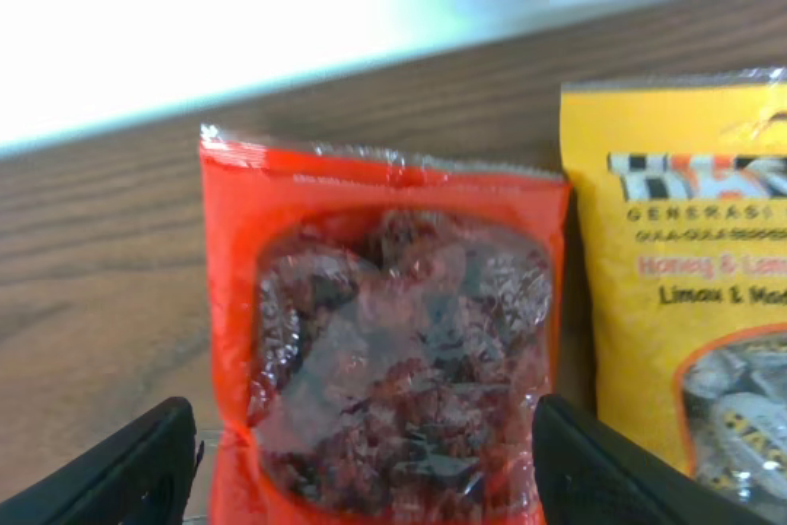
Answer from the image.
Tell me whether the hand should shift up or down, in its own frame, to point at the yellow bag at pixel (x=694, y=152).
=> It's up in the gripper's frame.
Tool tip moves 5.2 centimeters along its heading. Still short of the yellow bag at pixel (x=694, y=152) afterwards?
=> yes
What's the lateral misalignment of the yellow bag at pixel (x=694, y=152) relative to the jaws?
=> About 9.7 centimeters right.
